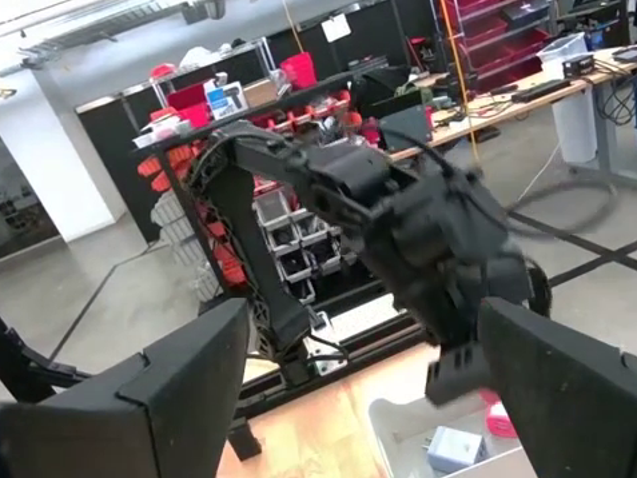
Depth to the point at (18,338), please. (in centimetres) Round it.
60 cm

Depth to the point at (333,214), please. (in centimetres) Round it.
39 cm

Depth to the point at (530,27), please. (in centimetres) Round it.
477 cm

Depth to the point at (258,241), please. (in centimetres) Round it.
62 cm

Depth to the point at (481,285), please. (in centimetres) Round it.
37 cm

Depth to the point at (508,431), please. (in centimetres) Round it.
51 cm

